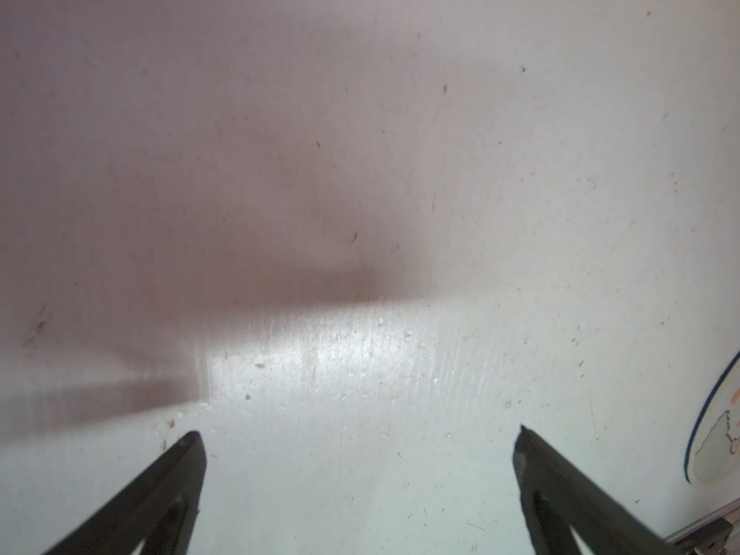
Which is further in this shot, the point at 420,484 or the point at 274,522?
the point at 420,484

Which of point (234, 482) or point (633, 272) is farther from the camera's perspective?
point (633, 272)

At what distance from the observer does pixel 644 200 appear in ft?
0.566

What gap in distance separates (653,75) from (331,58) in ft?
0.505

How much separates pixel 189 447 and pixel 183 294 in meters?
0.041

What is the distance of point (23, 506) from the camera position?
93mm

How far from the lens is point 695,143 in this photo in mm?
176

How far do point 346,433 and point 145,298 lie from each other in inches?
3.65

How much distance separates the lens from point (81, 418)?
0.093m

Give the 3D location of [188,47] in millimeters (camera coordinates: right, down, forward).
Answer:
(-48, -56, 79)

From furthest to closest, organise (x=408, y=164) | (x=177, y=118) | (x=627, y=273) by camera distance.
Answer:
1. (x=627, y=273)
2. (x=408, y=164)
3. (x=177, y=118)

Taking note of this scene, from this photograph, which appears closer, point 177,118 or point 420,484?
point 177,118

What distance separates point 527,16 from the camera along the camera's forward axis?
0.115 meters

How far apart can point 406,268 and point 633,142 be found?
5.10 inches

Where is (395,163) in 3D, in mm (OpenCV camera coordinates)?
(9, -38, 111)

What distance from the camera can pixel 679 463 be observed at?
0.985 feet

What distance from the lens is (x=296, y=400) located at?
0.401 feet

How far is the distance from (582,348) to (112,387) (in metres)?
0.224

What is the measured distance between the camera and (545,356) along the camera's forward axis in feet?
0.580

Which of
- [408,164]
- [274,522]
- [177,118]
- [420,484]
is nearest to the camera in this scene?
[177,118]

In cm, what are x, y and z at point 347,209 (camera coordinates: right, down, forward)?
(-0.8, -2.2, 10.9)

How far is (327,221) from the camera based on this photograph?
0.107m

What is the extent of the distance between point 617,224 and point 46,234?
0.232m
